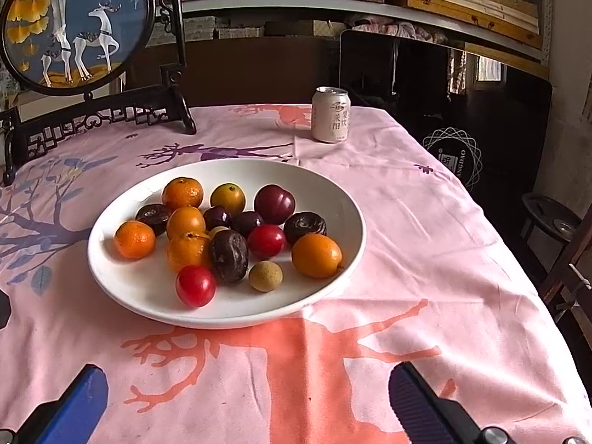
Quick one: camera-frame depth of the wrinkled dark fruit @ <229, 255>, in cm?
Its depth is about 25.7 centimeters.
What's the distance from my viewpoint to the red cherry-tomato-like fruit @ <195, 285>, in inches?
Close to 9.6 inches.
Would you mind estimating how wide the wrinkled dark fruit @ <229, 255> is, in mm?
It measures about 31 millimeters.
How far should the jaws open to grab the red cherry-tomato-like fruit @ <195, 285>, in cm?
I'd say 2.9 centimeters.
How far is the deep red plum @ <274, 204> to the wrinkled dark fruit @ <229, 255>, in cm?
Straight line: 8.6 centimeters.
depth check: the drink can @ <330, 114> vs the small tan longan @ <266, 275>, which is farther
The drink can is farther.
